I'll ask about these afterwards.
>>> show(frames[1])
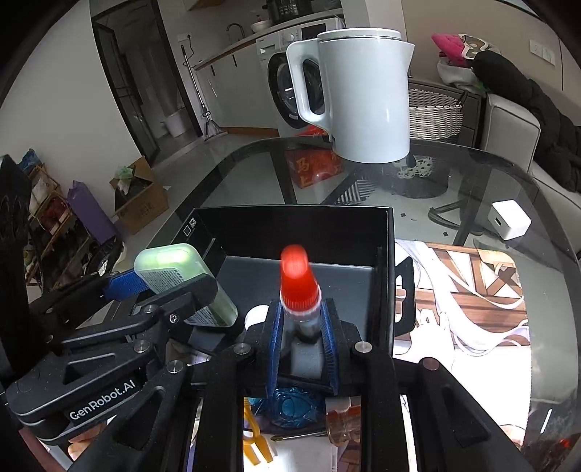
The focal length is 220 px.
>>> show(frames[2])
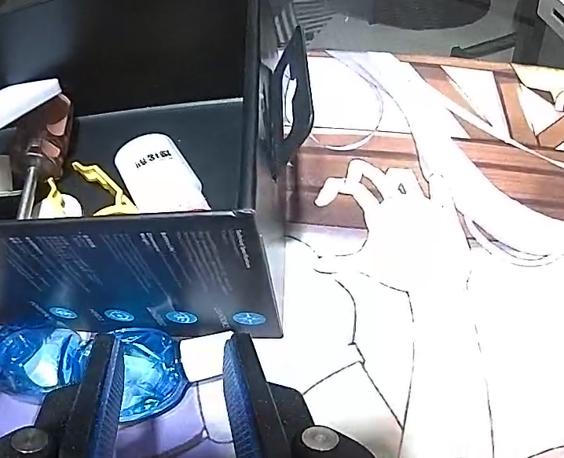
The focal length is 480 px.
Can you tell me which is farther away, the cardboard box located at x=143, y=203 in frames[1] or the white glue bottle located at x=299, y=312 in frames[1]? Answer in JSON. {"estimate": "cardboard box"}
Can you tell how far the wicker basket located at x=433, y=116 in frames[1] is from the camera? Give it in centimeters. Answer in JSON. {"estimate_cm": 57.4}
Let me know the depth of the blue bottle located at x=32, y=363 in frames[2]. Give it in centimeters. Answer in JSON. {"estimate_cm": 15.4}
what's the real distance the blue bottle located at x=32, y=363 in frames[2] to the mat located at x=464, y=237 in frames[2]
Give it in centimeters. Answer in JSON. {"estimate_cm": 16.6}
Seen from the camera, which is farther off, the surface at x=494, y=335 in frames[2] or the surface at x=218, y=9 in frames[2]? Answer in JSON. {"estimate": "surface at x=218, y=9 in frames[2]"}
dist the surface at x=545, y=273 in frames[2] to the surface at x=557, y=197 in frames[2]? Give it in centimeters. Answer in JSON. {"estimate_cm": 3.7}
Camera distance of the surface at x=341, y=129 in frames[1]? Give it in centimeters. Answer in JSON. {"estimate_cm": 31.6}
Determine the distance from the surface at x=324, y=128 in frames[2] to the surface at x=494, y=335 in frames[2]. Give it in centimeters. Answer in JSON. {"estimate_cm": 11.1}
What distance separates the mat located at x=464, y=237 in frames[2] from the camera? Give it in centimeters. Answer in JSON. {"estimate_cm": 17.3}
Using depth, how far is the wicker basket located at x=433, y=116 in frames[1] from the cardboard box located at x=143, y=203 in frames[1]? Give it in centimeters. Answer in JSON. {"estimate_cm": 155.1}
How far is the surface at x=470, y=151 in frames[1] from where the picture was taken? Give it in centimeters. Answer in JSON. {"estimate_cm": 32.1}
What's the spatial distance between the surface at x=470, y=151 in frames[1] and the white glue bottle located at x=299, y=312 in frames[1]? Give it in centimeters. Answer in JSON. {"estimate_cm": 46.9}
